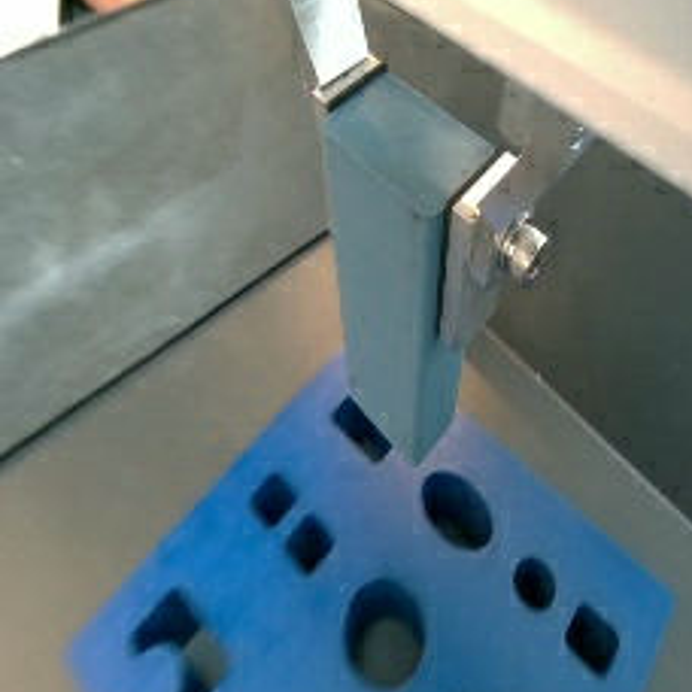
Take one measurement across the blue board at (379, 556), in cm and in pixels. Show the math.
Actual size ≈ 26.2 cm
Endpoints: (150, 556), (626, 556)
Size in the image = 626 - 150 = 476 px
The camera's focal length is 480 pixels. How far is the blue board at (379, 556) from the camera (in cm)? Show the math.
Depth = focal length × actual size / size in the image = 480 × 26.2 / 476 = 26.4 cm
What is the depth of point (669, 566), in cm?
29.8
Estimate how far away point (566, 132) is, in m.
0.093
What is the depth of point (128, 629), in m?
0.245
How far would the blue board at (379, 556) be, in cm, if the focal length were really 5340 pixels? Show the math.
Depth = focal length × actual size / size in the image = 5340 × 26.2 / 476 = 293.9 cm
